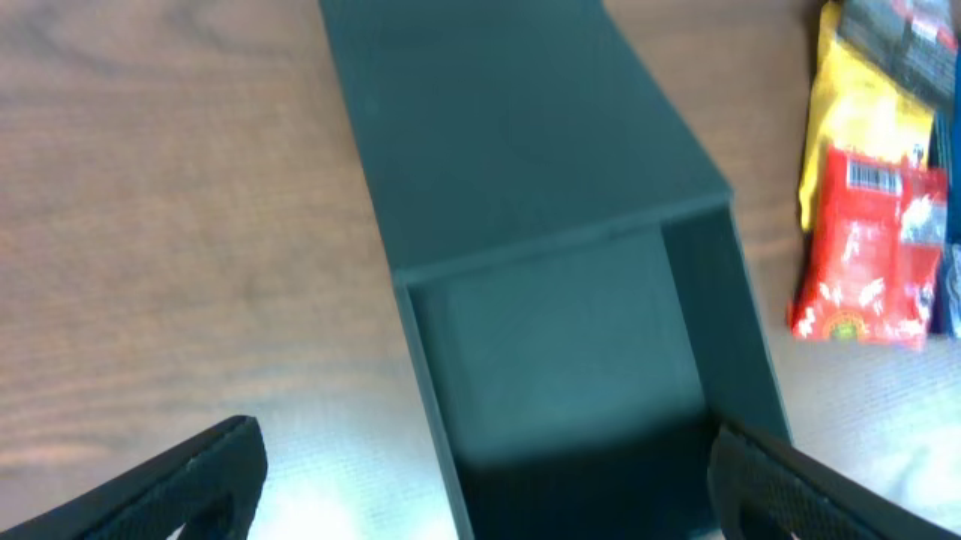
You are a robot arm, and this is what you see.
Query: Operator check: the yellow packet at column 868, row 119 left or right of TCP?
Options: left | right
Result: right
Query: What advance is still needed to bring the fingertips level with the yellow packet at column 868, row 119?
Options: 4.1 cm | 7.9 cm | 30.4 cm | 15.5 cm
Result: 30.4 cm
